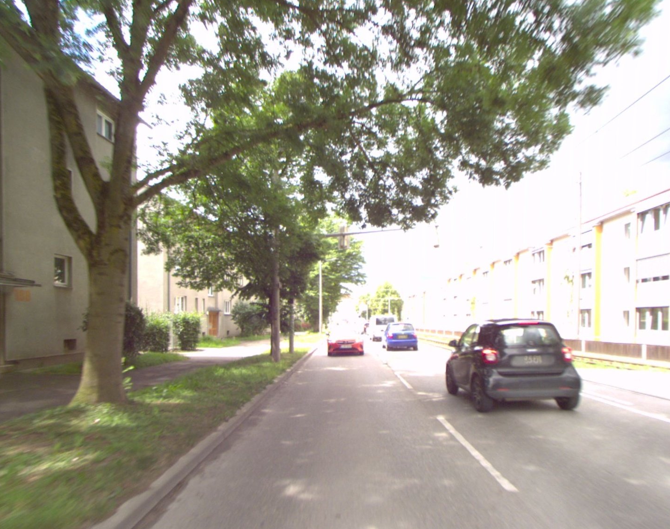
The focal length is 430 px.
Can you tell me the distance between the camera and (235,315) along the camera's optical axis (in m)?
35.2

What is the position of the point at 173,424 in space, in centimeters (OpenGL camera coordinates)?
(-233, -232, -595)

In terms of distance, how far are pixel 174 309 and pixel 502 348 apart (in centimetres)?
2434

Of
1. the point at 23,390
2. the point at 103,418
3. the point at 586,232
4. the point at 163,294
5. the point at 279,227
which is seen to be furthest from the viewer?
the point at 586,232

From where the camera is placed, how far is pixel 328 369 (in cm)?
1461

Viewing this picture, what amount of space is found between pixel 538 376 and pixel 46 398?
9406 millimetres

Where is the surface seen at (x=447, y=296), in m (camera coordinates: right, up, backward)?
(18.59, -5.59, -68.95)

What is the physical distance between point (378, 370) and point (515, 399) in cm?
792

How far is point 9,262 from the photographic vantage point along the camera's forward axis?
38.5 ft

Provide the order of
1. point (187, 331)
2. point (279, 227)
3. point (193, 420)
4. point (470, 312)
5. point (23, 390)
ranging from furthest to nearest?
point (470, 312), point (187, 331), point (279, 227), point (23, 390), point (193, 420)

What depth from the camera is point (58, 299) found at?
43.6 ft

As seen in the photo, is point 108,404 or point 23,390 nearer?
point 108,404

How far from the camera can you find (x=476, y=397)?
682cm

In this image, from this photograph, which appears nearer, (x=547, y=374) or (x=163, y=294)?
(x=547, y=374)

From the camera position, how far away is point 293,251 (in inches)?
592

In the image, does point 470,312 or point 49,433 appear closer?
point 49,433

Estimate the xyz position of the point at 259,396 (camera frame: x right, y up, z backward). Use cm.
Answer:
(-157, -282, -876)

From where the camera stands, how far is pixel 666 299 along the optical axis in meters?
21.1

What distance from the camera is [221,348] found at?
25592 millimetres

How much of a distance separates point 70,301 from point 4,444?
995cm

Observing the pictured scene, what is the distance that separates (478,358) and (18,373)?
481 inches

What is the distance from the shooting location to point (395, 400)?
851 cm

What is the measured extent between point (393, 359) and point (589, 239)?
1926 cm
